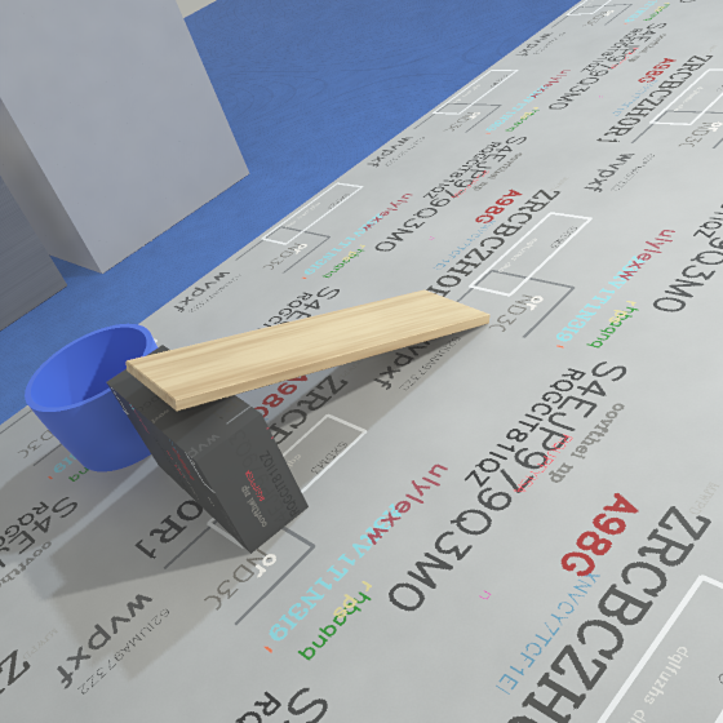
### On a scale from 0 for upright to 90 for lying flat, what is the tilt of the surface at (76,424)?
4 deg

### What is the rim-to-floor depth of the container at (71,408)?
4.1 cm

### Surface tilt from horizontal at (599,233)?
0 deg

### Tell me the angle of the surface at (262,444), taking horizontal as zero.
90 deg

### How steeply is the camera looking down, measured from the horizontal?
34 deg

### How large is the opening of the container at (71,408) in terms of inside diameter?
6.9 cm

